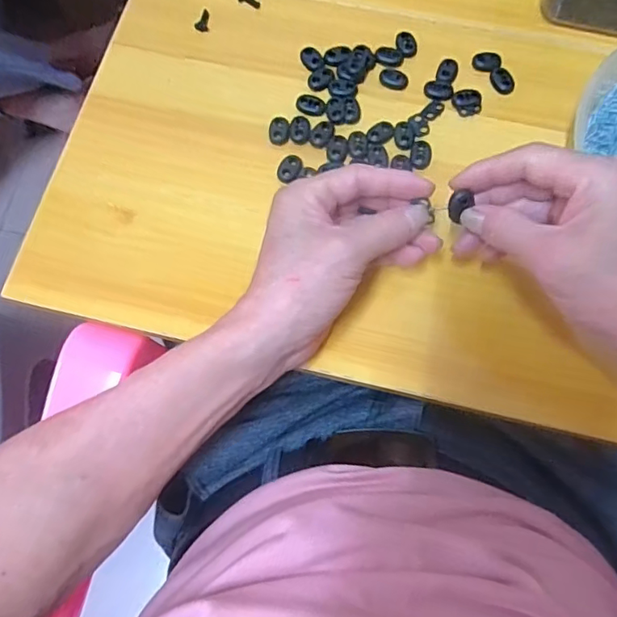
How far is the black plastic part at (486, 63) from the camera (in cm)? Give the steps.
Endpoints: (471, 62), (501, 62)
True span ≈ 2.3 cm
Span in pixels = 501 − 471 = 30 px
Focal length ≈ 540 px
Depth = focal length × true span ÷ span in pixels = 540 × 2.3 ÷ 30 = 41.4 cm
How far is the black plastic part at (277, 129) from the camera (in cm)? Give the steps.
Endpoints: (279, 116), (279, 145)
True span ≈ 2.1 cm
Span in pixels = 145 − 116 = 29 px
Depth = focal length × true span ÷ span in pixels = 540 × 2.1 ÷ 29 = 39.1 cm
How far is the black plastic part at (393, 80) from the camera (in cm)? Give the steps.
Endpoints: (379, 79), (408, 79)
True span ≈ 2.2 cm
Span in pixels = 408 − 379 = 29 px
Depth = focal length × true span ÷ span in pixels = 540 × 2.2 ÷ 29 = 41.0 cm
